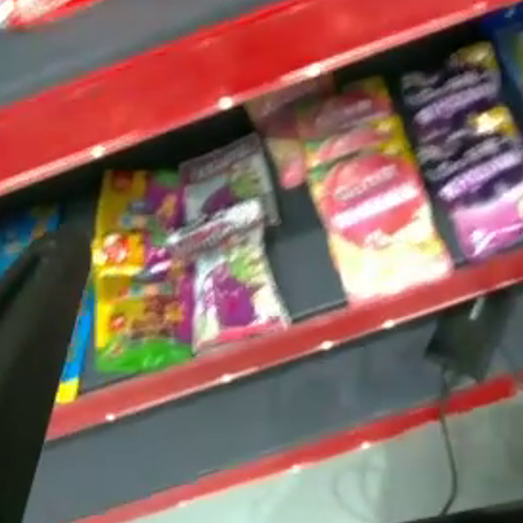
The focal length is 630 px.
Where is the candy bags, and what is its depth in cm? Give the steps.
Pixel: (376, 205)
Edges: (317, 209), (418, 172)
Span in pixels = √((418 − 317)² + (209 − 172)²) = 108 px
Actual span ≈ 11.5 cm
Distance from the camera = focal length × actual span / span in pixels = 630 × 11.5 / 108 = 67.1 cm
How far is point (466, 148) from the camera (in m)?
0.69
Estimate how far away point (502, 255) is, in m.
0.66
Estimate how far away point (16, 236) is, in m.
0.77
